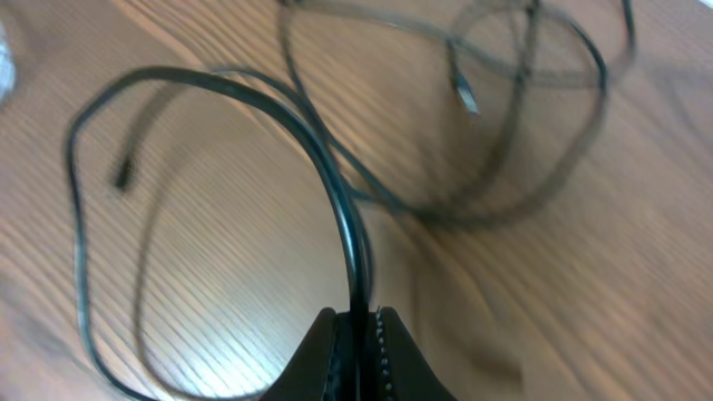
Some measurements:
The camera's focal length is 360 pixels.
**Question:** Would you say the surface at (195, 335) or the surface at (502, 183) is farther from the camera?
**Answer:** the surface at (502, 183)

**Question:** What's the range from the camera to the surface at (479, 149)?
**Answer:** roughly 27.4 cm

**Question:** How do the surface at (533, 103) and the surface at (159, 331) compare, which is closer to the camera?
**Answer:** the surface at (159, 331)

